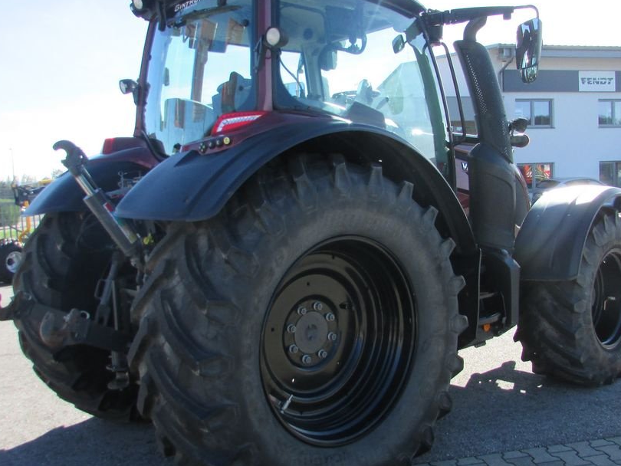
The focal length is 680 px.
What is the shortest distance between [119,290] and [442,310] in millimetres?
1583

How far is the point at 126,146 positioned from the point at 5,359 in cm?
295

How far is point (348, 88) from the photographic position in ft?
11.5

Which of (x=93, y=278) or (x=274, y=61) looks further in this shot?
(x=93, y=278)

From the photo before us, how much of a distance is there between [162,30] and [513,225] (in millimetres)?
2363

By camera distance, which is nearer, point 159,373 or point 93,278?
point 159,373

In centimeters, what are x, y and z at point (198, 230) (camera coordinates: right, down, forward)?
(-43, -1, 265)

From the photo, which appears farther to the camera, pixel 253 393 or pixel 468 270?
pixel 468 270

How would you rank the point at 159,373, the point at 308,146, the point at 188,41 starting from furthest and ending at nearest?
the point at 188,41
the point at 308,146
the point at 159,373

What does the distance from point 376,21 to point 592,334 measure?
2360mm

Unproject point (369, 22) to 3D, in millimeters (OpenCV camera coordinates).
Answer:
(319, -1124, 3630)

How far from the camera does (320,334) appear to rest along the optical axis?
3172 mm

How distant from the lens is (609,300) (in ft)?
15.7

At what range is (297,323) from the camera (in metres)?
3.11

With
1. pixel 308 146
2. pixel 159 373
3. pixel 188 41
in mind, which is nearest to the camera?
pixel 159 373

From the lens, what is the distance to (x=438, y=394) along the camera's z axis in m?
3.13

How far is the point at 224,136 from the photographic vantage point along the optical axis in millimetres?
2782

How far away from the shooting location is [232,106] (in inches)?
128

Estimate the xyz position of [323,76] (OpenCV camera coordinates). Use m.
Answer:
(0.06, -0.78, 3.41)

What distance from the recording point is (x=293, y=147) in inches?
115

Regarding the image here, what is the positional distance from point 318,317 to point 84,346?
137cm

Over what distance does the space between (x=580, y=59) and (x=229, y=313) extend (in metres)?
27.4

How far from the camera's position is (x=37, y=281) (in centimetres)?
371
